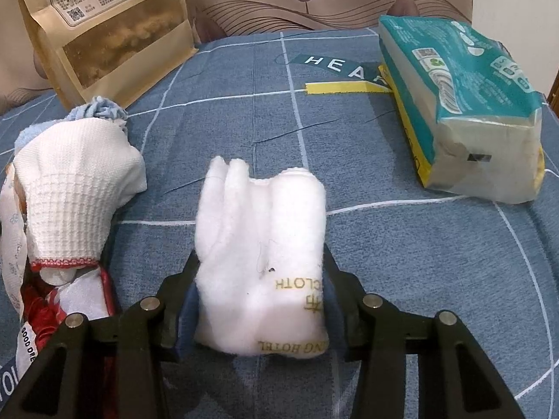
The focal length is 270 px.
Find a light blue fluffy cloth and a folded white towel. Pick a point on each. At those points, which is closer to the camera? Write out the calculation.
Light blue fluffy cloth: pixel (104, 109), depth ≈ 17.6 cm
Folded white towel: pixel (259, 236), depth ≈ 10.1 cm
Compare the depths: 10.1 < 17.6
Answer: folded white towel
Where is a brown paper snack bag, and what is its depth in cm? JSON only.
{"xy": [100, 7], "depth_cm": 18.0}
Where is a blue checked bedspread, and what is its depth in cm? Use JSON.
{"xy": [409, 258], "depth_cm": 11.0}
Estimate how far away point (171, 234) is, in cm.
14.0
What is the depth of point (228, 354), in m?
0.096
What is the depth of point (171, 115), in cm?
21.6
